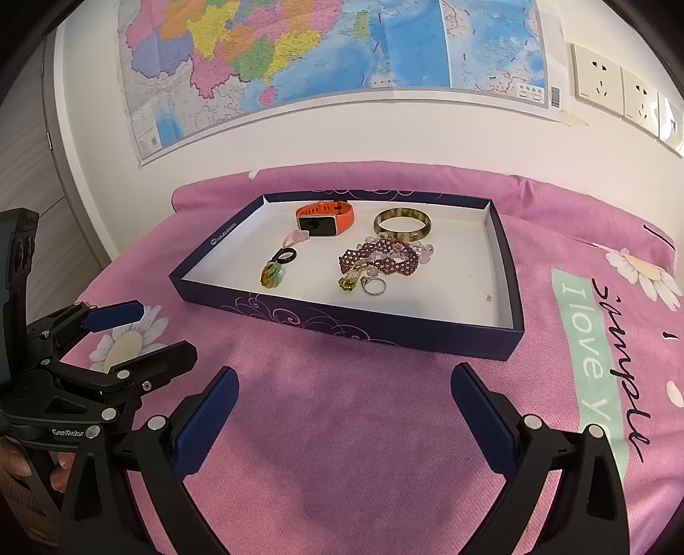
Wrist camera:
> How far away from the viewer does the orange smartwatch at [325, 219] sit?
Approximately 27 centimeters.
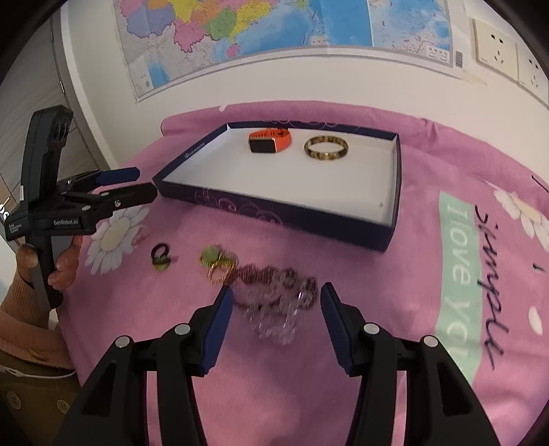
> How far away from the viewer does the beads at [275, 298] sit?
Approximately 15 centimeters.
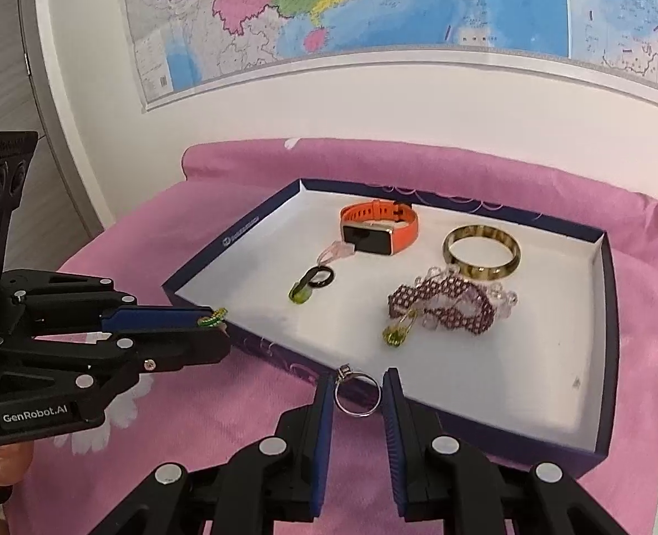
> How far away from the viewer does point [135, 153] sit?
Approximately 80 centimeters.
